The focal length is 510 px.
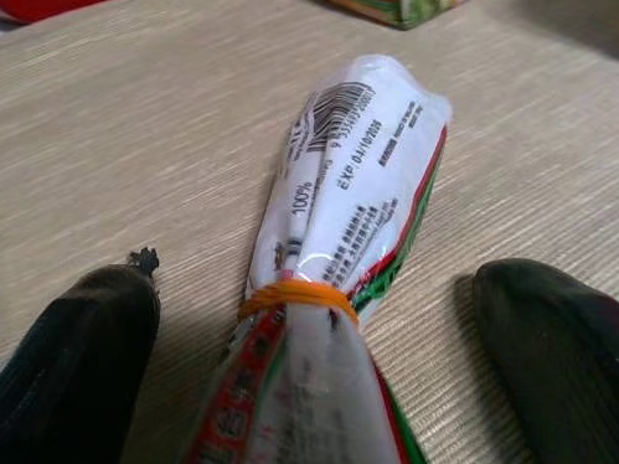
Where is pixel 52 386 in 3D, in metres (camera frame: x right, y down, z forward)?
(-0.032, 0.019, 0.061)

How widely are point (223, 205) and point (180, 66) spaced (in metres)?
0.084

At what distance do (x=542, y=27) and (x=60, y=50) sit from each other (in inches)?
7.66

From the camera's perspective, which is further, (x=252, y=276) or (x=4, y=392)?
(x=252, y=276)

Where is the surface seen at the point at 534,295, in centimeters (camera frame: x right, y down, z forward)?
(3.4, 1.0, 7.9)

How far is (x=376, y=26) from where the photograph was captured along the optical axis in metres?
0.192

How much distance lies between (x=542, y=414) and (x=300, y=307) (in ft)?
0.131

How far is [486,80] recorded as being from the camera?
159 mm

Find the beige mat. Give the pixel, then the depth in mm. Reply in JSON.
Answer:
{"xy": [127, 144], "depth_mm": 160}

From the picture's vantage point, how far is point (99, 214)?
14.0cm

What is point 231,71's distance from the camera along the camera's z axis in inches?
7.19

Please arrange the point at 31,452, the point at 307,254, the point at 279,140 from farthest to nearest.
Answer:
1. the point at 279,140
2. the point at 307,254
3. the point at 31,452

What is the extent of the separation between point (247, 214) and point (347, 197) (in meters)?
0.043

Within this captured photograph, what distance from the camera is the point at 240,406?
0.211ft

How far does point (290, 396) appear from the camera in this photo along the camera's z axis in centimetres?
6.4

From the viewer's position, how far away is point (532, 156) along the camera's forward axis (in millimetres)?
134

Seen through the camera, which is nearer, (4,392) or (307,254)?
(4,392)

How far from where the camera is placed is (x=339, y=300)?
0.271 ft

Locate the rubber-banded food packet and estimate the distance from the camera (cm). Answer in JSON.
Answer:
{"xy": [345, 267], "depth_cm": 8.7}
